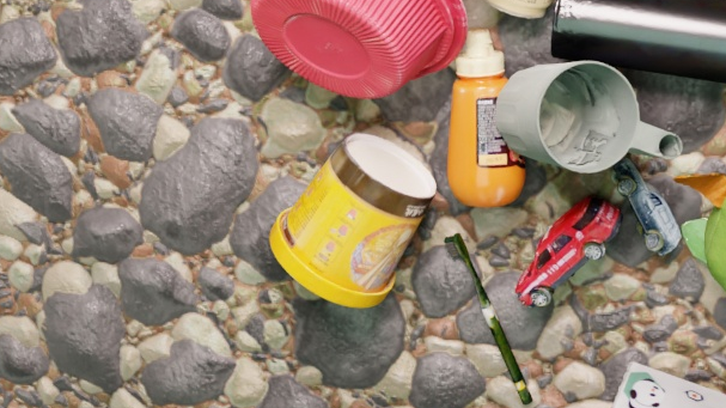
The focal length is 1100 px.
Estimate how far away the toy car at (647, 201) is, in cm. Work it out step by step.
Opposite edges: (623, 158), (671, 253)
Physical span ≈ 9.0 cm
Span in pixels = √((671 − 623)² + (253 − 158)²) = 106 px
Depth = focal length × physical span / span in pixels = 1100 × 9.0 / 106 = 93.4 cm
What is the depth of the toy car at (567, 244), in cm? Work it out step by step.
Opposite edges: (517, 296), (617, 206)
Physical span ≈ 11.7 cm
Span in pixels = √((617 − 517)² + (296 − 206)²) = 135 px
Depth = focal length × physical span / span in pixels = 1100 × 11.7 / 135 = 95.3 cm
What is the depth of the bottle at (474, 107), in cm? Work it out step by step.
Opposite edges: (485, 29), (485, 207)
Physical span ≈ 15.1 cm
Span in pixels = 207 − 29 = 178 px
Depth = focal length × physical span / span in pixels = 1100 × 15.1 / 178 = 93.3 cm
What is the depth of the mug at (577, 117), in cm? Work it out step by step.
Opposite edges: (510, 147), (674, 133)
Physical span ≈ 13.1 cm
Span in pixels = √((674 − 510)² + (147 − 133)²) = 165 px
Depth = focal length × physical span / span in pixels = 1100 × 13.1 / 165 = 87.3 cm
